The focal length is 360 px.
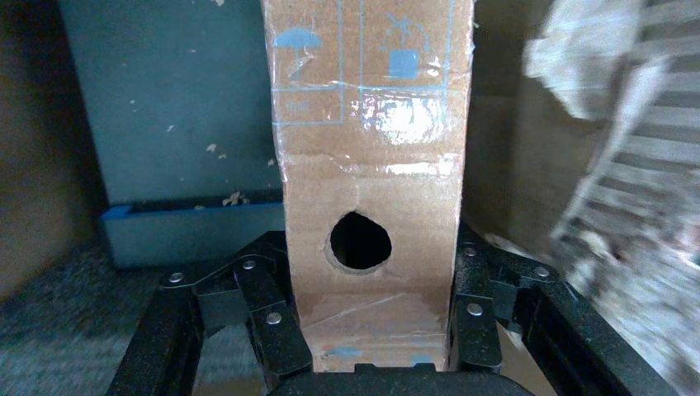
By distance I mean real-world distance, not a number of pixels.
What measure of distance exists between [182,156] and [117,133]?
0.055 m

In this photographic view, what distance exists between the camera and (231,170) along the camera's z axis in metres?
0.330

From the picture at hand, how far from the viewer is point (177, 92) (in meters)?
0.305

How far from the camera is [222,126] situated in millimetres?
319

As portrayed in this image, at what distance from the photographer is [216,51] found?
0.299 meters

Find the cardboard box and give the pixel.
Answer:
(371,165)

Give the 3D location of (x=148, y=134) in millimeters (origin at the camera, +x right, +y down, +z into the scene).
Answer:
(-178, -59, 313)

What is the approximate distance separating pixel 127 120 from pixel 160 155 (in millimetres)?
39

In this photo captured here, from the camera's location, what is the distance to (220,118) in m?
0.316

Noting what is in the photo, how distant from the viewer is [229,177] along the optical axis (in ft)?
1.090

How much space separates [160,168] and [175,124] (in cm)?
4.3

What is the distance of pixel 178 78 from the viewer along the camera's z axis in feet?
0.991

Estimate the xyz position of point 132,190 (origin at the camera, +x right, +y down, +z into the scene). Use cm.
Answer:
(-20.0, -1.0, 32.6)

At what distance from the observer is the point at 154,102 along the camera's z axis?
306 mm
